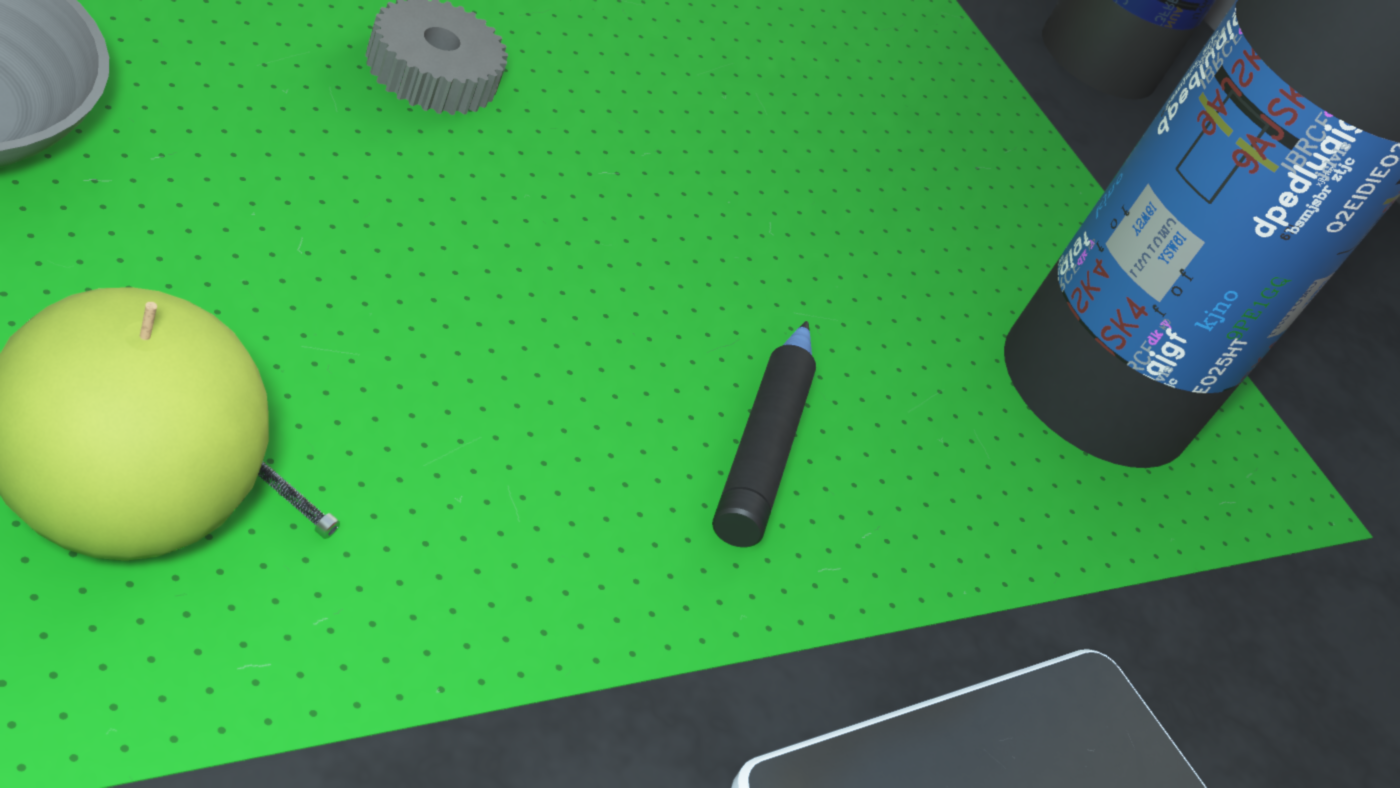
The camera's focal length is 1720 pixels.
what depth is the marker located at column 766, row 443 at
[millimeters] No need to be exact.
Looks like 518 mm.
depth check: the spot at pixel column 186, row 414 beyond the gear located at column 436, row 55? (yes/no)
no
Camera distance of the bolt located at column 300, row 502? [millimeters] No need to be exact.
About 454 mm from the camera.
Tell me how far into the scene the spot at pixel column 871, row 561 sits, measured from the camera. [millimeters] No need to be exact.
523 mm from the camera.
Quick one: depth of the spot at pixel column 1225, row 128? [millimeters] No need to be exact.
That's 520 mm.
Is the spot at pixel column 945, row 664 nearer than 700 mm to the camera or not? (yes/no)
yes
